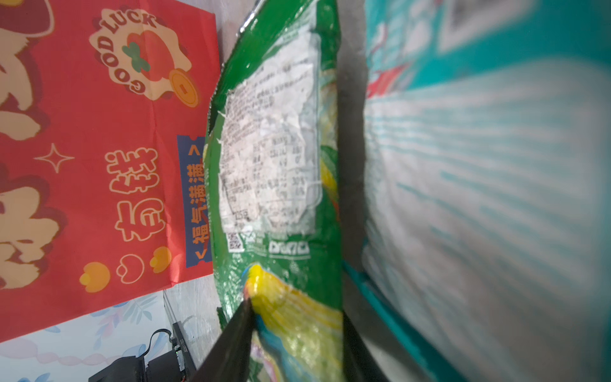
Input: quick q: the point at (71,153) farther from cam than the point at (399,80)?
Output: Yes.
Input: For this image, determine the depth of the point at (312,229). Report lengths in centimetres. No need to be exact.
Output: 6 cm.
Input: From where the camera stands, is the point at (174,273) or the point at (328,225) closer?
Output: The point at (328,225).
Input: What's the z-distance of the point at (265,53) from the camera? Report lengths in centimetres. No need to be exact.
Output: 8 cm.
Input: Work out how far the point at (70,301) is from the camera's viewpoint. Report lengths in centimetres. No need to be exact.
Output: 14 cm.
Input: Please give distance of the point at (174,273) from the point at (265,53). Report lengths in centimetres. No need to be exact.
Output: 16 cm.
